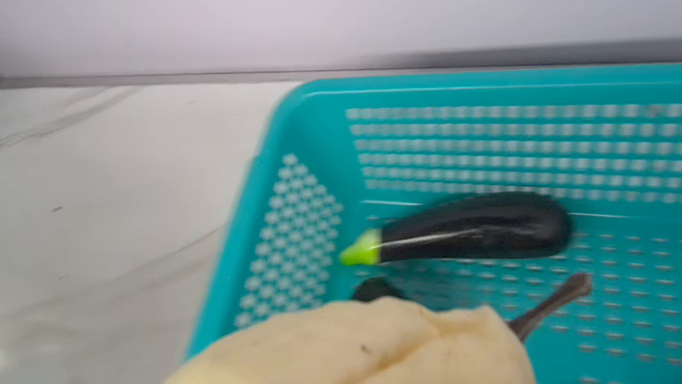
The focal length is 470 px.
Say someone nudges the eggplant straight toward the middle of the picture. Would it slide right or left?
Left

If this photo were flipped horizontally, which side would the teal basket at pixel (610, 85) be on, right or left?
Left

If this photo were printed on thin paper and viewed from the back against a light, which side would the teal basket at pixel (610, 85) be on, right or left?
Left

